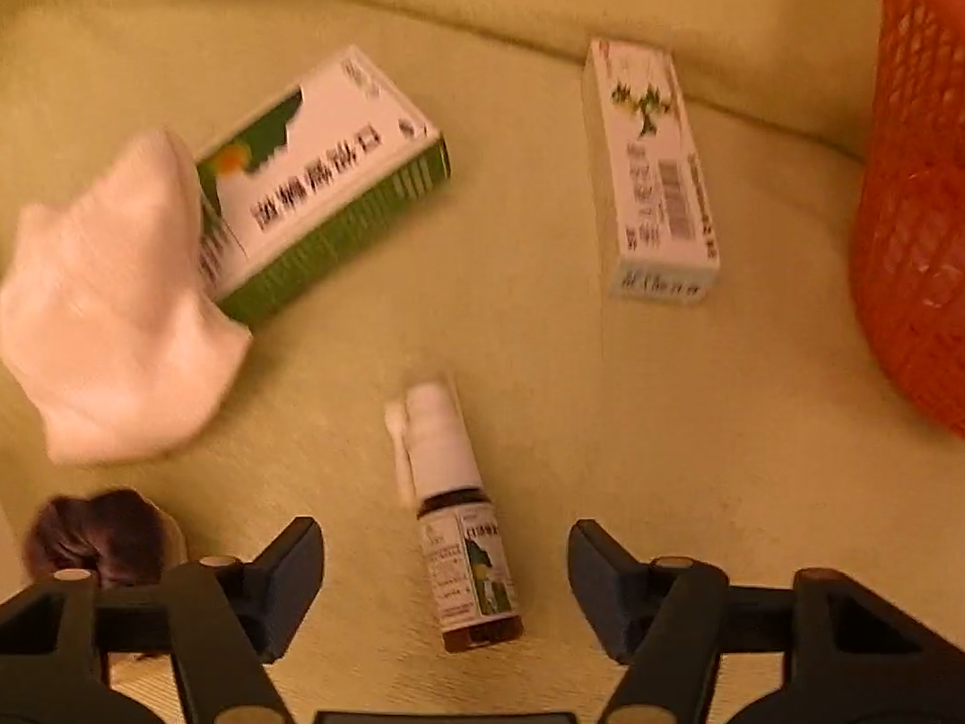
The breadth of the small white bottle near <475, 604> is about 2.2 centimeters.
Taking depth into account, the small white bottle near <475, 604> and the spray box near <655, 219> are 14.7 centimeters apart.
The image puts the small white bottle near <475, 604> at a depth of 17.7 centimeters.
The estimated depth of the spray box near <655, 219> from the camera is 23.2 centimeters.
